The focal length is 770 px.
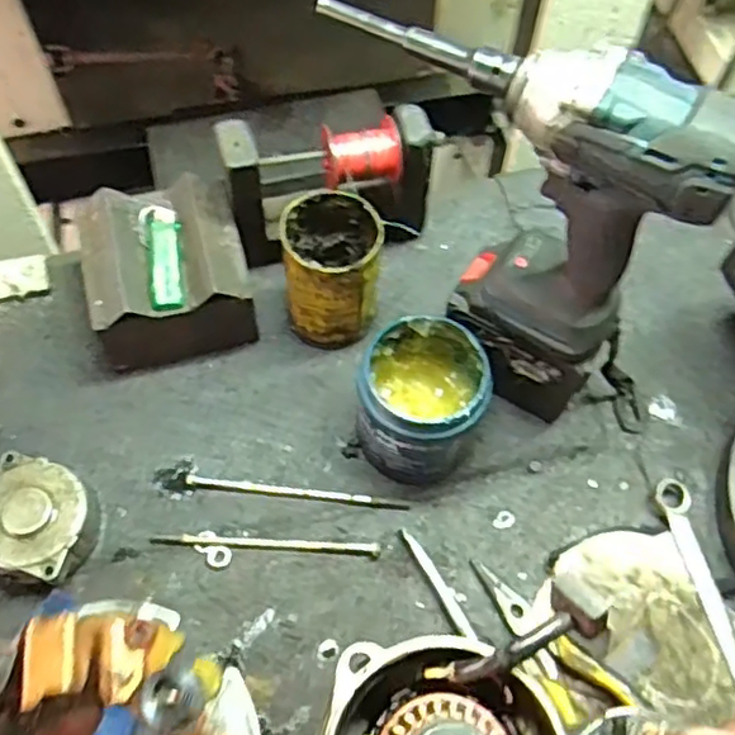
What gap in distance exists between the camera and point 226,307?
0.632 meters

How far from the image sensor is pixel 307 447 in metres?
0.610

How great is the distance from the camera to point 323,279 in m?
0.564

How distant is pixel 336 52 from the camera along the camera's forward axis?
2278 millimetres

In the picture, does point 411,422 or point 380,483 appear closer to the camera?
point 411,422

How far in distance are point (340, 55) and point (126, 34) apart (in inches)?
23.85

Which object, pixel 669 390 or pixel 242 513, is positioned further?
pixel 669 390

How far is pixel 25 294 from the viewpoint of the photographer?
0.660 metres

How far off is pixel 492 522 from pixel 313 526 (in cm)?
13.7

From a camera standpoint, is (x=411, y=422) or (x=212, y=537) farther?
(x=212, y=537)

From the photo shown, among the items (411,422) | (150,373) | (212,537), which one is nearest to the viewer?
(411,422)

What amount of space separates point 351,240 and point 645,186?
27.9 cm

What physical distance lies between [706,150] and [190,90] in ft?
3.525

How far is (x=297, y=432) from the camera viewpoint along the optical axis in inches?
24.29

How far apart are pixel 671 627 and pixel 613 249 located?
264 millimetres

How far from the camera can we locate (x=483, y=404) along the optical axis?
20.51 inches

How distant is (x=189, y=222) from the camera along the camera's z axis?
0.595 metres

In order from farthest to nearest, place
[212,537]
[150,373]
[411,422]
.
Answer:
1. [150,373]
2. [212,537]
3. [411,422]

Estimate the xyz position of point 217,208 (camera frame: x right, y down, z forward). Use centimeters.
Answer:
(-11.8, -12.5, 60.8)

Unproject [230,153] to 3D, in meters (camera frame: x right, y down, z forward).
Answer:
(-0.100, -0.155, 0.558)

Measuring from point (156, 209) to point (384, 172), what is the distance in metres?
0.184

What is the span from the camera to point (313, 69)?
2.290 m

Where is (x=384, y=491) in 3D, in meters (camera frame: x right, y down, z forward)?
(0.013, 0.096, 0.597)
